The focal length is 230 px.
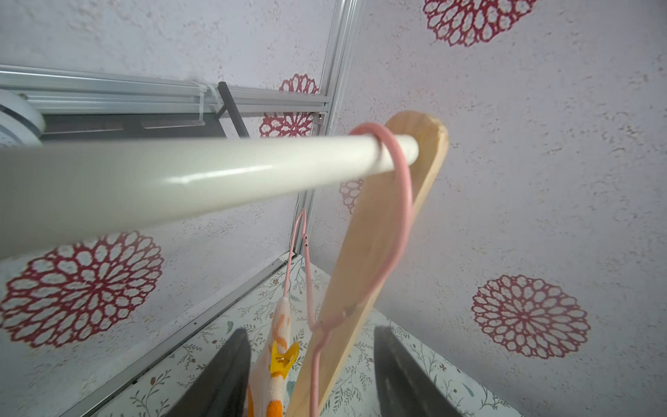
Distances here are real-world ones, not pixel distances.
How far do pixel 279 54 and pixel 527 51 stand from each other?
15.55 inches

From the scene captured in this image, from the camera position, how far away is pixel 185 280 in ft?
1.462

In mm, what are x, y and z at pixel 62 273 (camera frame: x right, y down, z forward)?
(-309, 76, 281)

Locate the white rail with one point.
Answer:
(180,173)

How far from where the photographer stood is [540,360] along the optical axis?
455mm

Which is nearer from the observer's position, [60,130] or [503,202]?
[60,130]

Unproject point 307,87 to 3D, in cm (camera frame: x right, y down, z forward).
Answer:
(-2.1, -23.8, 49.9)

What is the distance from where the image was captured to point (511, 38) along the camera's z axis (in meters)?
0.366

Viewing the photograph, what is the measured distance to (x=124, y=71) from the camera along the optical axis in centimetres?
25.0

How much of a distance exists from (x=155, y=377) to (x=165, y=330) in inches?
3.22

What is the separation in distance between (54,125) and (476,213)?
604mm

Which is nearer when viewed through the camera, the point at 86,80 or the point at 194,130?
the point at 86,80

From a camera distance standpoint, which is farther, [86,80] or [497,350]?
[497,350]

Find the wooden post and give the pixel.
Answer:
(371, 253)

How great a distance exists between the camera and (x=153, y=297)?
0.404 metres

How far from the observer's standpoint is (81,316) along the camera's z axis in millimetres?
321

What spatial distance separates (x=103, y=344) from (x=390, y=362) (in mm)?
477

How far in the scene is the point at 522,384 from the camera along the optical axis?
1.589 ft

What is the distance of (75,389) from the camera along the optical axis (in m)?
0.349

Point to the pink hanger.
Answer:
(402, 202)
